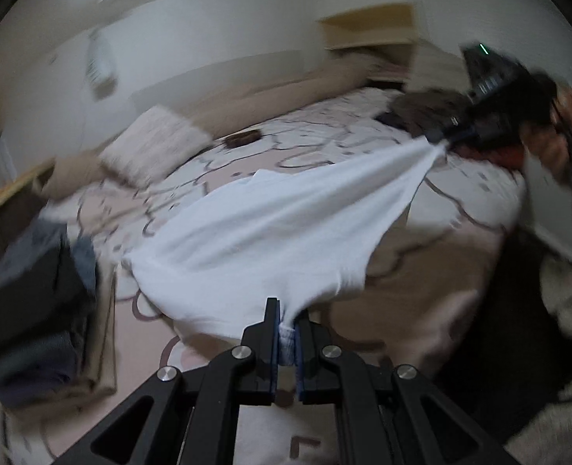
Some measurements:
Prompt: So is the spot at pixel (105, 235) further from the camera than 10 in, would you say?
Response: Yes

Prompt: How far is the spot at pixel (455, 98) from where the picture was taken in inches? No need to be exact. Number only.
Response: 21

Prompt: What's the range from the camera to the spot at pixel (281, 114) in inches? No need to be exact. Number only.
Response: 45

